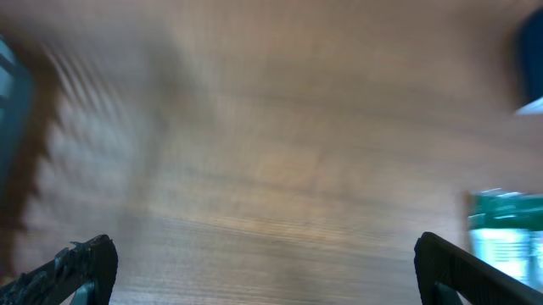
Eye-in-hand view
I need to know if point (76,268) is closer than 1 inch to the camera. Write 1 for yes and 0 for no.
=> 0
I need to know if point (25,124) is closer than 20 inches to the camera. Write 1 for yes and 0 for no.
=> 1
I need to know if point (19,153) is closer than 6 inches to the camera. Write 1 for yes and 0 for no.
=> 0
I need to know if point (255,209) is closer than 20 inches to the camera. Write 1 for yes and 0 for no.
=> 1
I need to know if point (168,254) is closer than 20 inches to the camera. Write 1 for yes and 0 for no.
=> 1
